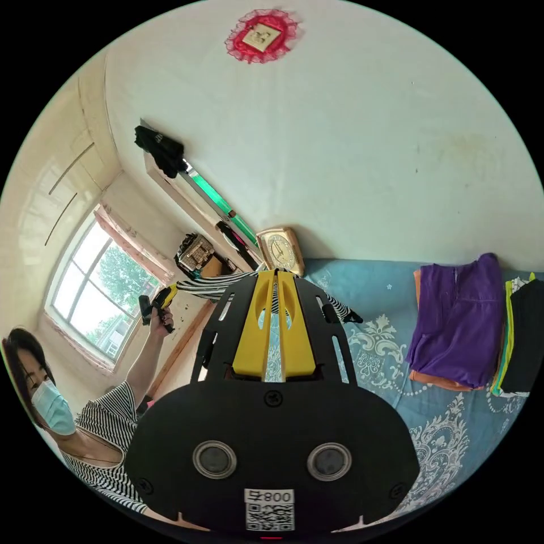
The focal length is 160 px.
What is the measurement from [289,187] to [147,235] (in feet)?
9.272

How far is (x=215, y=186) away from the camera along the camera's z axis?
97.8 cm

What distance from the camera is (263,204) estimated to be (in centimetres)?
86.4

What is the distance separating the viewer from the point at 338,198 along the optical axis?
55.3 centimetres

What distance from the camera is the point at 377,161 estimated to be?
1.133 feet

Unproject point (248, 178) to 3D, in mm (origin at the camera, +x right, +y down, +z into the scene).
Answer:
(-119, -518, 747)

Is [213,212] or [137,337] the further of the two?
[137,337]

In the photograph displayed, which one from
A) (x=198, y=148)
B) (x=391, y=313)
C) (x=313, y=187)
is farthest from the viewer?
(x=198, y=148)

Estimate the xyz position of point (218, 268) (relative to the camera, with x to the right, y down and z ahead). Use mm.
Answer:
(-822, -116, 2400)

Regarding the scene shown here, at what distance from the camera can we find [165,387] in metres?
2.421

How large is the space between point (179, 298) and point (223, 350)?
318.8cm

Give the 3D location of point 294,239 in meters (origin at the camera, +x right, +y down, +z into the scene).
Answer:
(0.140, -0.210, 0.896)

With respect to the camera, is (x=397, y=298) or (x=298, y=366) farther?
(x=397, y=298)

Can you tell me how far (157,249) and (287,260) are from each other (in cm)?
257.5

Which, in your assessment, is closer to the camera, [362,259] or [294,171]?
[294,171]

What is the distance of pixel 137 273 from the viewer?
7.821ft

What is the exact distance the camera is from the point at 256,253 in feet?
4.205

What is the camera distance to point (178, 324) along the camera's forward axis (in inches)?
108.15

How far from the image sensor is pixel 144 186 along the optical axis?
5.939ft

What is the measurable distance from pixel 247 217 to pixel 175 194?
125.9 centimetres

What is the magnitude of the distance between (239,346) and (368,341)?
23.85 inches

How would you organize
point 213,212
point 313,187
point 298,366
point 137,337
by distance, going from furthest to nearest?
point 137,337, point 213,212, point 313,187, point 298,366

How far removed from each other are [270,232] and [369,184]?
646mm
